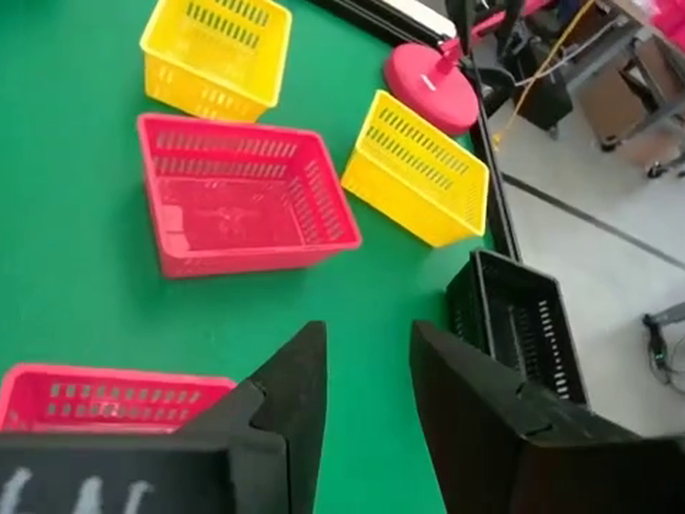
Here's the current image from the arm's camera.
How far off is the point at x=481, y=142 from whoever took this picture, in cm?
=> About 63.0 cm.
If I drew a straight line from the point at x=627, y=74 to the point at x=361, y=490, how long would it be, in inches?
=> Around 149.8 in, point to point.
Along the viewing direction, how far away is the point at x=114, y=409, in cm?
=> I'd say 24.3 cm.
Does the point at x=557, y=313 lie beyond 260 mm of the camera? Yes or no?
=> Yes.
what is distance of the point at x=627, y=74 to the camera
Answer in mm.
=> 3264 mm, roughly.
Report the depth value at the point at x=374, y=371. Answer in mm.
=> 378 mm or so.
